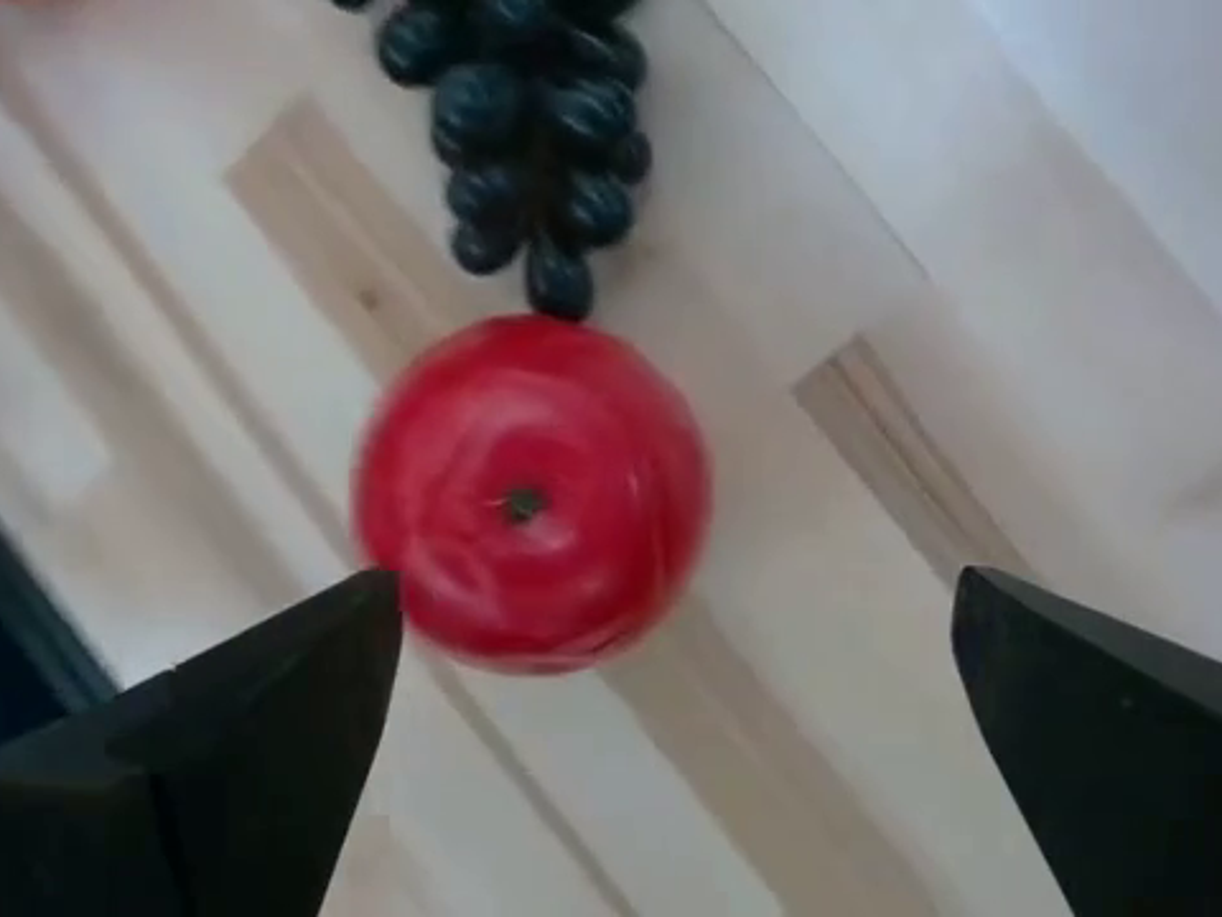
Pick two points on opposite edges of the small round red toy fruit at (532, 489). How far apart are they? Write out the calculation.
Physical span: about 6.8 cm
Edge pixels: (441, 341), (627, 643)
Span in the image = sqrt((627 - 441)^2 + (643 - 341)^2) = 355 px
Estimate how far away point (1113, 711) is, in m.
0.077
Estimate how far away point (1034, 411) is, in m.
0.190
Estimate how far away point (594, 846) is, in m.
0.231
